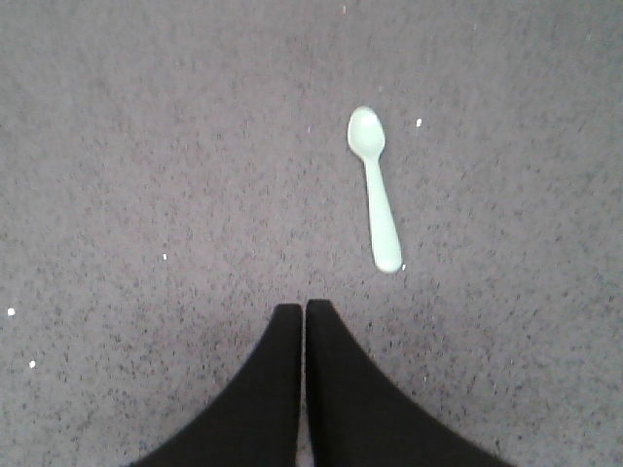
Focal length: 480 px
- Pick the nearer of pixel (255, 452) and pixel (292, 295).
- pixel (255, 452)
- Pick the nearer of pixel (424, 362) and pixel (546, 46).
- pixel (424, 362)
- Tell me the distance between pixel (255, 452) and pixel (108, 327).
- approximately 34.3 cm
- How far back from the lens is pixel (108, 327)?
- approximately 36.7 cm
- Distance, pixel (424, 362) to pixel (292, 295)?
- approximately 10.9 cm
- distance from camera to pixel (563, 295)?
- approximately 37.1 cm
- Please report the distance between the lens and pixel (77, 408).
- approximately 34.2 cm
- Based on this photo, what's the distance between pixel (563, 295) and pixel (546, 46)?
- approximately 26.7 cm
